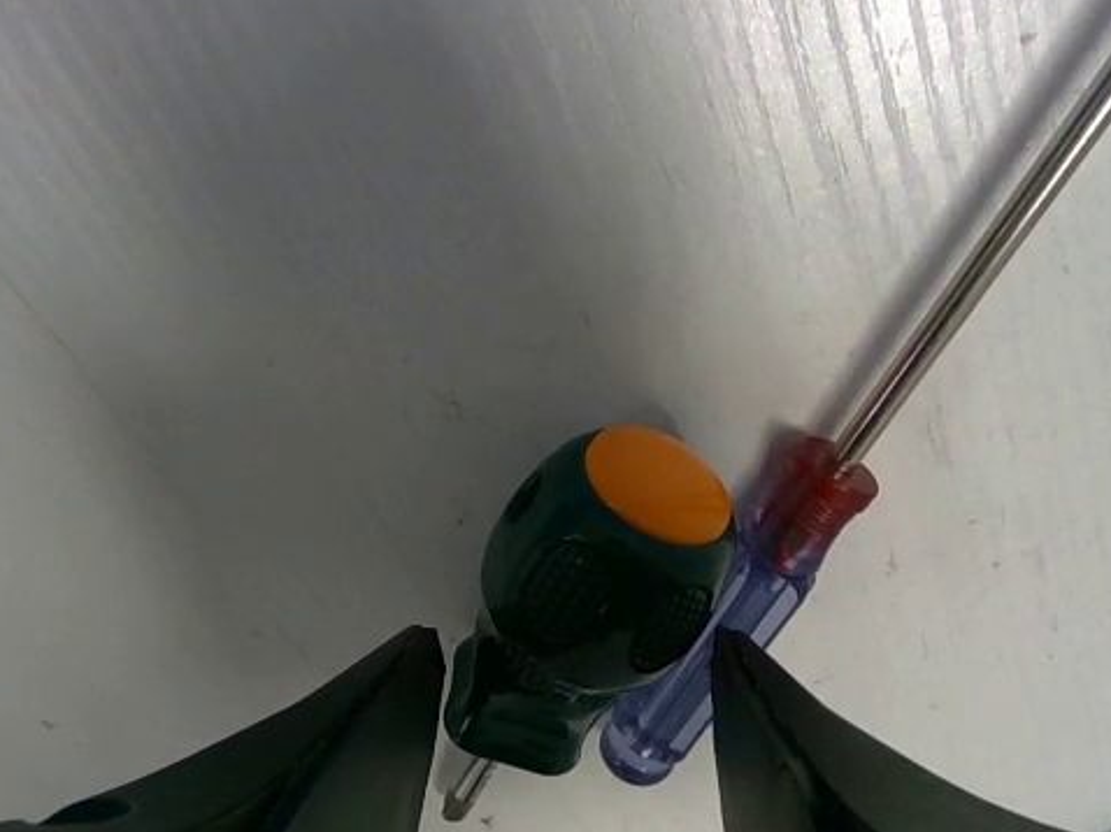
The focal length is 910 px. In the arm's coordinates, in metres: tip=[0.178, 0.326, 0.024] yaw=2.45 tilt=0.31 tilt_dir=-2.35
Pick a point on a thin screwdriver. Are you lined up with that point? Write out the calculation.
Thin screwdriver: pixel (654, 726)
Spot straight below the gripper: (573, 649)
Gap right in the picture ≈ 0.016 m
Gap up in the picture ≈ -0.023 m
Picture right, in the arm's axes = (cos(yaw), sin(yaw)) = (cos(2.45), sin(2.45)) = (-0.770, 0.638)
Picture up, in the arm's axes = (-sin(yaw), cos(yaw)) = (-0.638, -0.770)
Move = gap right · picture right + gap up · picture up = 0.016 · (-0.770, 0.638) + (-0.023) · (-0.638, -0.770) = (0.002, 0.028) m
Target = tip + move = (0.178, 0.326) + (0.002, 0.028) = (0.180, 0.354) m
Length of the move = √(0.002² + 0.028²) = 0.028 m
Lined up (within 0.02 m)? 0.028 ≥ 0.02, so no
